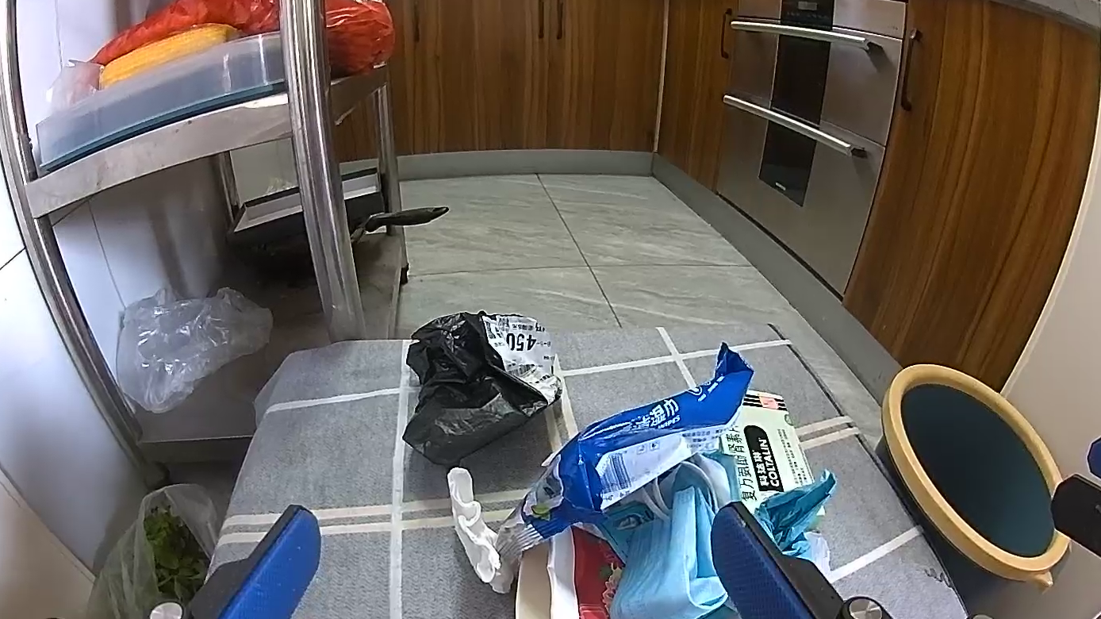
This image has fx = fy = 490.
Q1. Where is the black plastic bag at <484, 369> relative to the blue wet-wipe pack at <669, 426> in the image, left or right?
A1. left

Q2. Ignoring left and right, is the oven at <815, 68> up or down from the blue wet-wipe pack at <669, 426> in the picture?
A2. up

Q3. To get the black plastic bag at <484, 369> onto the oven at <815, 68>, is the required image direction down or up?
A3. up

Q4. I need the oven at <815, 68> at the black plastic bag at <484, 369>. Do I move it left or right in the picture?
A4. left

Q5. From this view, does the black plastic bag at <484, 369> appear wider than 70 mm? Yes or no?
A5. yes

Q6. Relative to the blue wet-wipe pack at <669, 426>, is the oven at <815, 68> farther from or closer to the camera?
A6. farther

